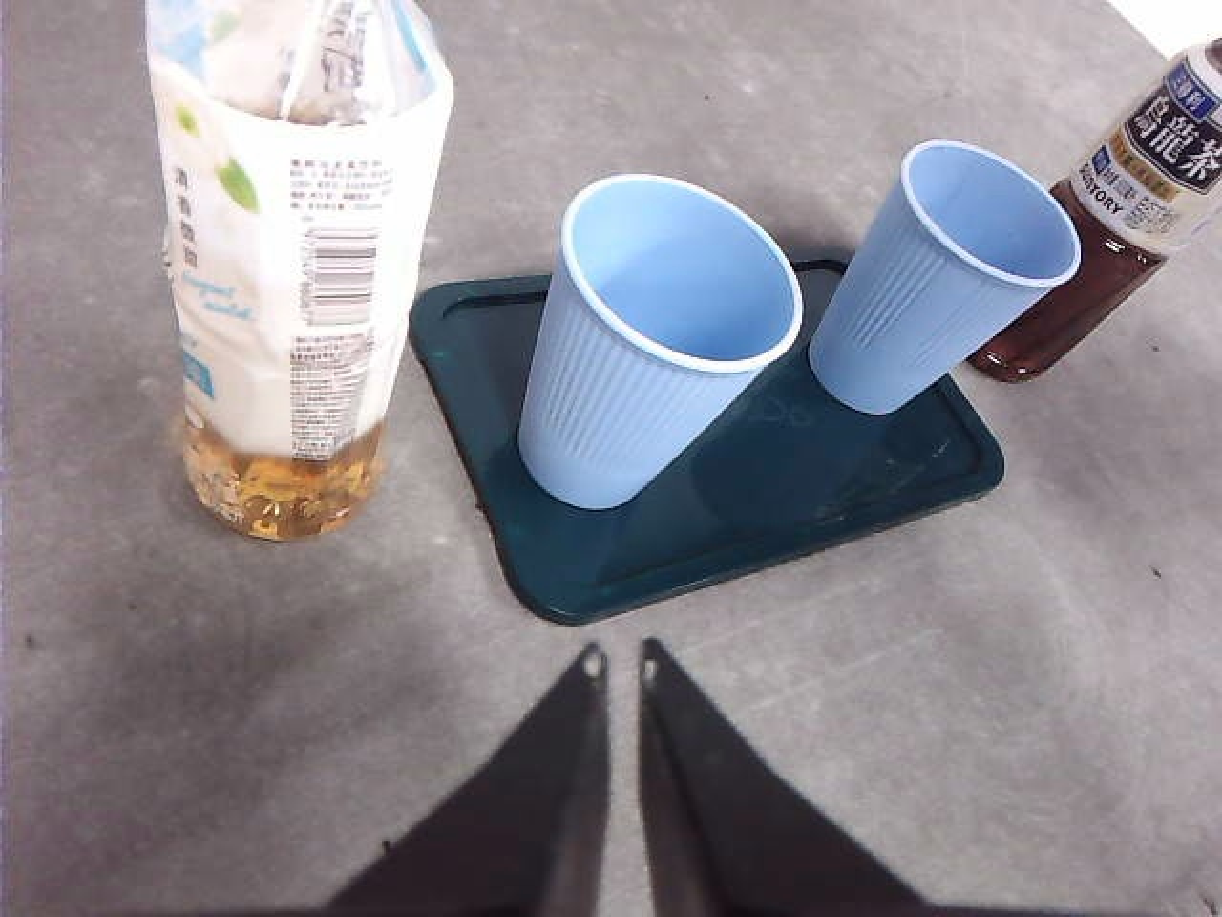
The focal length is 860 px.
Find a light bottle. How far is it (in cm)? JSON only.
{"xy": [287, 251], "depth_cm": 17.9}
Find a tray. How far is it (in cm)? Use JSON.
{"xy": [862, 507], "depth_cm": 39.7}
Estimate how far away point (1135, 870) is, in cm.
34.3
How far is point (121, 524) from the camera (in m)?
0.287
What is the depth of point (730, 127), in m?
0.543
